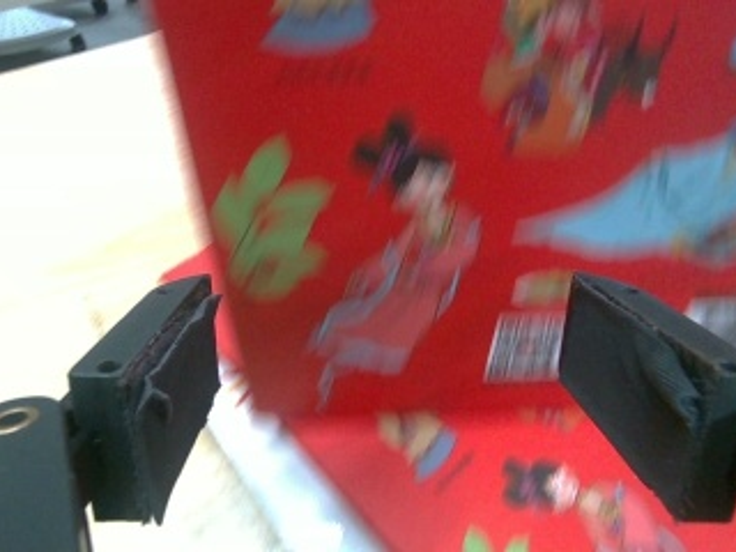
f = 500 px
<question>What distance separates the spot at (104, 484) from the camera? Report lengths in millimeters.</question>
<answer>About 65 millimeters from the camera.</answer>
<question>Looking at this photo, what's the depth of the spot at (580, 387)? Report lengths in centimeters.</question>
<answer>9.7 centimeters or so.</answer>
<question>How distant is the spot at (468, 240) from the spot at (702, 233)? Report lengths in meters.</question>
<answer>That's roughly 0.061 meters.</answer>
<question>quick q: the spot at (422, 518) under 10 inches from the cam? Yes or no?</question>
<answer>Yes.</answer>
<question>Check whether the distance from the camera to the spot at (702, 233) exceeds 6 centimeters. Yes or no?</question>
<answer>Yes.</answer>
